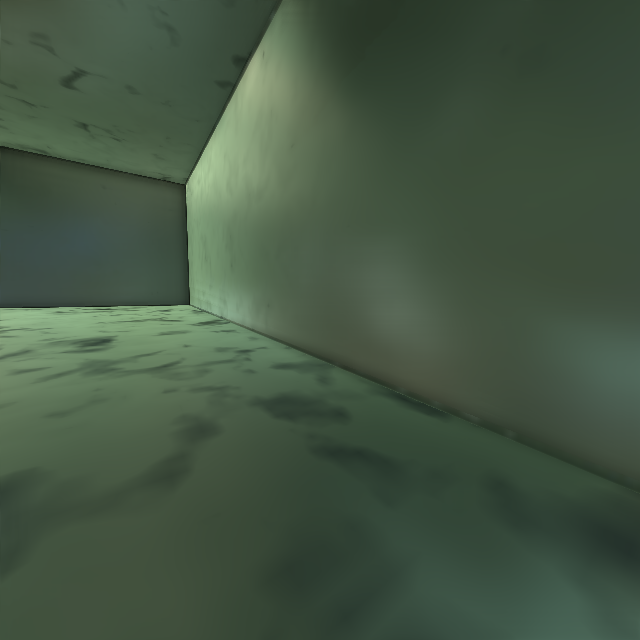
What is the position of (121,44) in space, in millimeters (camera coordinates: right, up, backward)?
(-137, 191, -186)

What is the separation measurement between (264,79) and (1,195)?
0.395 meters

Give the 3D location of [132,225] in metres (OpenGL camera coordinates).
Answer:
(-0.288, 0.145, -0.413)

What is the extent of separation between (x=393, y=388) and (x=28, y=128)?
0.457 meters

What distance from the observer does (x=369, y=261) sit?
107 mm

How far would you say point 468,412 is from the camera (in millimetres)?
77

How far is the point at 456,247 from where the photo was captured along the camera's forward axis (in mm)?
78

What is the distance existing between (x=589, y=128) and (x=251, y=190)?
0.642 feet

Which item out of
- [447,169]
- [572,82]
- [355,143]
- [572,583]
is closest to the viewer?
[572,583]

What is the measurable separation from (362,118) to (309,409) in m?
0.111

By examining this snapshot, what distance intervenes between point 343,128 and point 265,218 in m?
0.087

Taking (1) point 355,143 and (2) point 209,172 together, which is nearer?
(1) point 355,143

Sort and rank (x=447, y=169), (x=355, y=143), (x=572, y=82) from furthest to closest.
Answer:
(x=355, y=143), (x=447, y=169), (x=572, y=82)

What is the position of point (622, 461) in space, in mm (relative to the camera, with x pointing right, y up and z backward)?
(59, -28, -53)

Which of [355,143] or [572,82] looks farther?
[355,143]

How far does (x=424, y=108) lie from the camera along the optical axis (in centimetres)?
8.4

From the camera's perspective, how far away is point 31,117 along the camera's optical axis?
27.2cm

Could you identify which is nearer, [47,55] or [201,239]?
[47,55]

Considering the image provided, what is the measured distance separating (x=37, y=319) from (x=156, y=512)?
12.71 inches

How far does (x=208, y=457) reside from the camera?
0.057 metres

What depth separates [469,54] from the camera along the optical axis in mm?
72

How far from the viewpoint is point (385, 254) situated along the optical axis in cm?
10.0

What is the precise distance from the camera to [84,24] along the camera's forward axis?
0.172m
